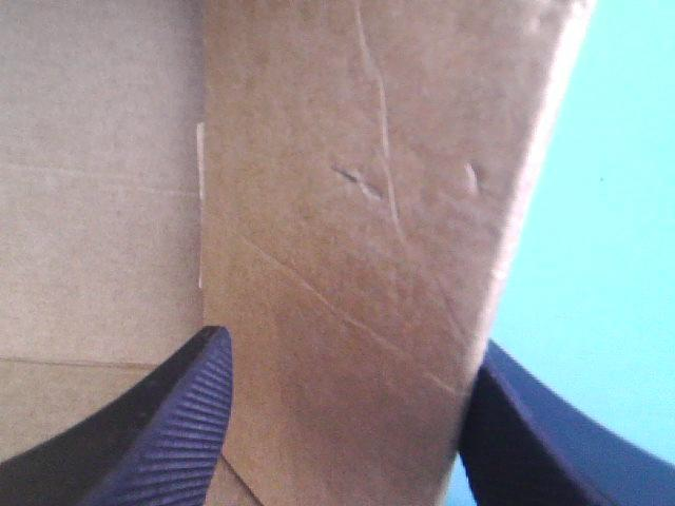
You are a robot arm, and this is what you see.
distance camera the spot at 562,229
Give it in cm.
Approx. 24.3 cm.

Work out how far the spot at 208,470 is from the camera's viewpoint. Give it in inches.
Approx. 4.1 in.

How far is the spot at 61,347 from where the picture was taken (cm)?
Approx. 22.6 cm.

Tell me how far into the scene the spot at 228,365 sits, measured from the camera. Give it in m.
Approx. 0.117 m.

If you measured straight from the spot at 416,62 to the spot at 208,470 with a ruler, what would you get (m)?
Approx. 0.090 m.

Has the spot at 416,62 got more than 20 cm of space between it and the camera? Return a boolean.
False

